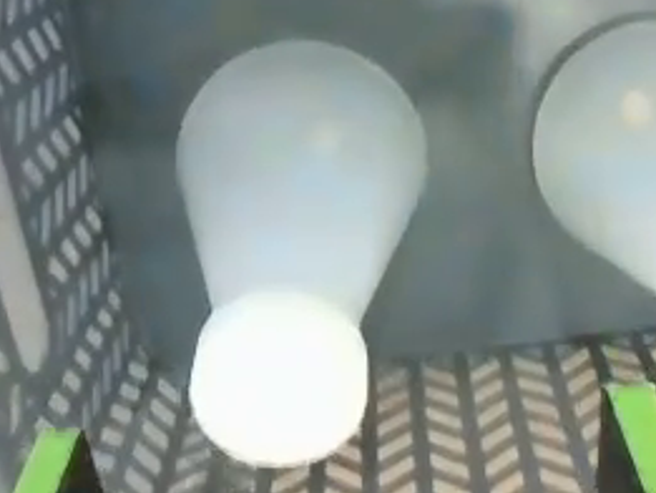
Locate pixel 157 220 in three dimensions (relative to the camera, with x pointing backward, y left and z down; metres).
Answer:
(-0.330, 0.062, -0.009)

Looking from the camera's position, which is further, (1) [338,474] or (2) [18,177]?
(1) [338,474]

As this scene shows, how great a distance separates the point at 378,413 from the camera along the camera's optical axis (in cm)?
32.2

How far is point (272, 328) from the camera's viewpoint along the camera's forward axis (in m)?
0.19

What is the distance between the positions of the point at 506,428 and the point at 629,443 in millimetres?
193

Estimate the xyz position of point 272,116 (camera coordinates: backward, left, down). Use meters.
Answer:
(-0.261, 0.016, -0.037)

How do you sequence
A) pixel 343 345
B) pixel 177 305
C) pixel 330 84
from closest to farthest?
pixel 343 345 → pixel 330 84 → pixel 177 305

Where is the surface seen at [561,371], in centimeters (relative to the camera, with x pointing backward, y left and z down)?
(-33.1, -8.7, 4.7)

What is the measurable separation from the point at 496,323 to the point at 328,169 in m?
0.13

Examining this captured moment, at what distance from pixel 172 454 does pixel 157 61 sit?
13.5cm

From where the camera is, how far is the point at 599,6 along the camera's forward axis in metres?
0.29

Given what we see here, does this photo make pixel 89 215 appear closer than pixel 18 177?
No

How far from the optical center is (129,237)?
0.33 meters

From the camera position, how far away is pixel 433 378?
337mm

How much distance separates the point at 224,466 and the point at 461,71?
155 millimetres

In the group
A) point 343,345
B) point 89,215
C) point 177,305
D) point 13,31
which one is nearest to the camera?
point 343,345

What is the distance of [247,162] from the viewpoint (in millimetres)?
248

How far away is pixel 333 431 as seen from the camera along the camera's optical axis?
0.646 feet

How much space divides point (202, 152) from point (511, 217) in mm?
119

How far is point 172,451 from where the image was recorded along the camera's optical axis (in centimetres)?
30.8

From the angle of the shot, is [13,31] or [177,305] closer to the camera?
[13,31]

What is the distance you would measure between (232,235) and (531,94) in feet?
0.43

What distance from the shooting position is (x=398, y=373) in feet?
1.13
